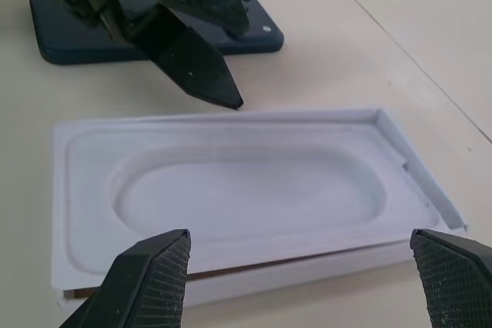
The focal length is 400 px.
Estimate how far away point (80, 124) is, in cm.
18.3
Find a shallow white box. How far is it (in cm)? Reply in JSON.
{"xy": [369, 189], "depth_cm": 20.7}
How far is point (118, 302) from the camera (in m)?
0.066
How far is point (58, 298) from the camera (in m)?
0.149
